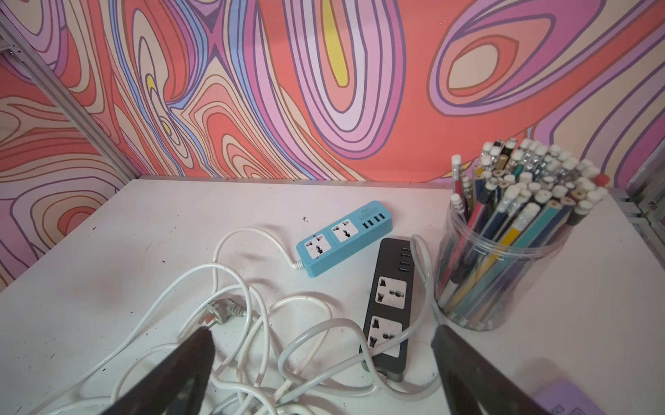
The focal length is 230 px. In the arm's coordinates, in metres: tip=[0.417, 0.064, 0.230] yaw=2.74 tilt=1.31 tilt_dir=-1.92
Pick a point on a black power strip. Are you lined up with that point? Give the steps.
Black power strip: at (390, 304)
Spot straight below the gripper: below the picture
Gap right in the picture ≈ 0.052 m
Gap up in the picture ≈ 0.100 m
Picture right, in the arm's axes = (cos(yaw), sin(yaw)) = (cos(2.74), sin(2.74)) = (-0.920, 0.391)
Picture up, in the arm's axes = (-sin(yaw), cos(yaw)) = (-0.391, -0.920)
Move = gap right × picture right + gap up × picture up = 0.052 × (-0.920, 0.391) + 0.100 × (-0.391, -0.920) = (-0.087, -0.072) m
Target = tip + move = (0.417, 0.064) + (-0.087, -0.072) = (0.330, -0.008) m
Length of the move = √((-0.087)² + (-0.072)²) = 0.113 m
Lined up (within 0.02 m)? 0.113 ≥ 0.02, so no
